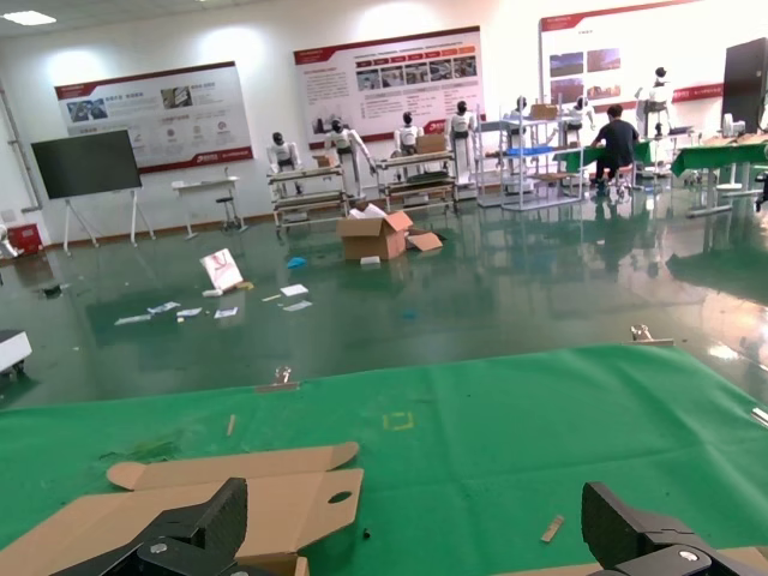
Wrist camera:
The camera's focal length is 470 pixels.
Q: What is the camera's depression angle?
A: 18°
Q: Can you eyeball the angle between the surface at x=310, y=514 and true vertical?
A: 70°
